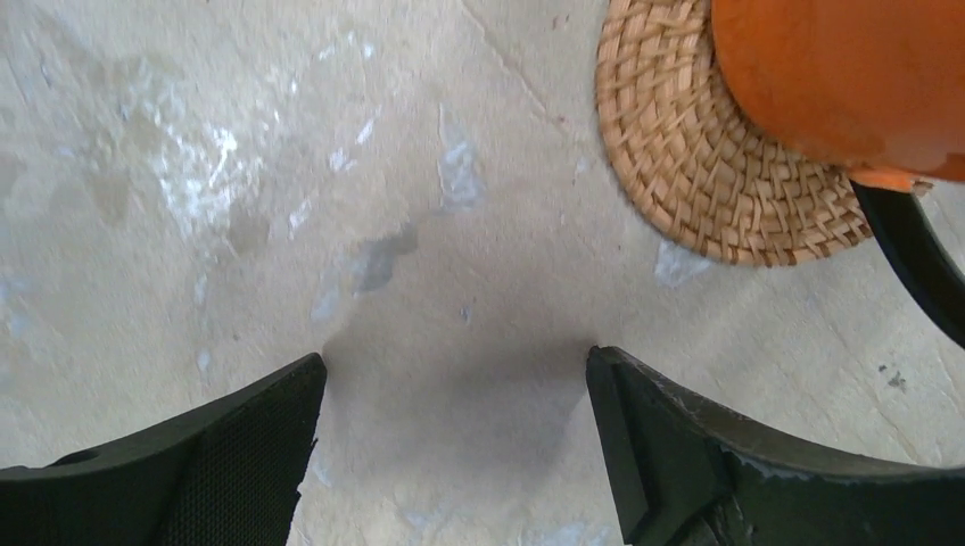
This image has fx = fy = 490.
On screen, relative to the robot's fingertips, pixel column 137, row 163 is higher.
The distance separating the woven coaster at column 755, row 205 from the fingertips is 3.7 inches.
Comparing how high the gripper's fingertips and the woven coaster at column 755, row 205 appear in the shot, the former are lower.
